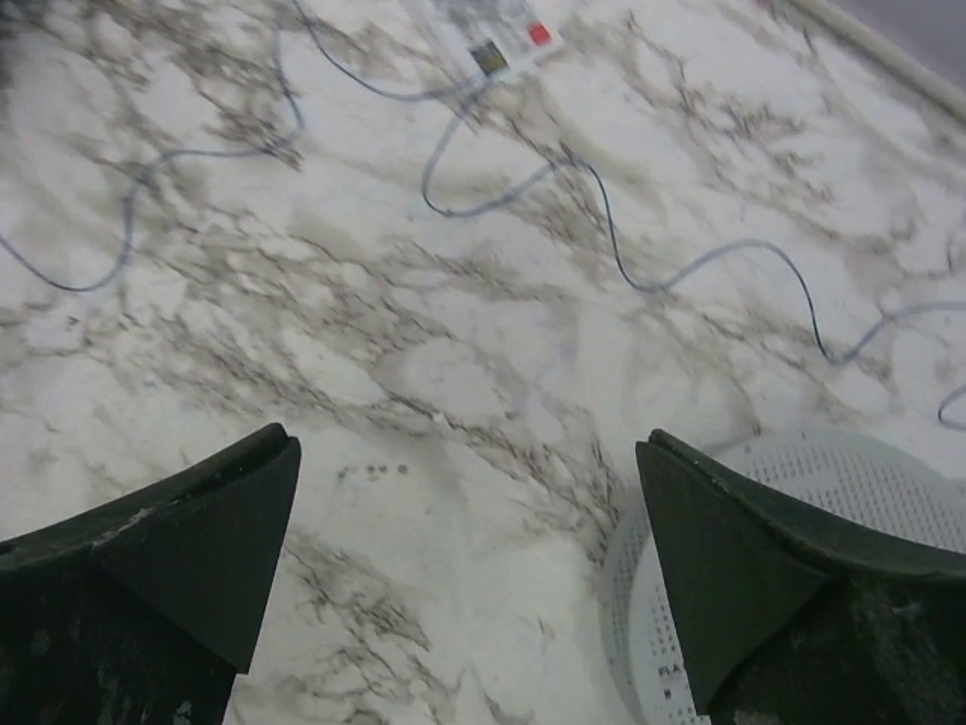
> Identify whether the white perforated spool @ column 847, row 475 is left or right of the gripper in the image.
right
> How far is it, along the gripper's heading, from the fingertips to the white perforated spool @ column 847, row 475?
approx. 68 millimetres
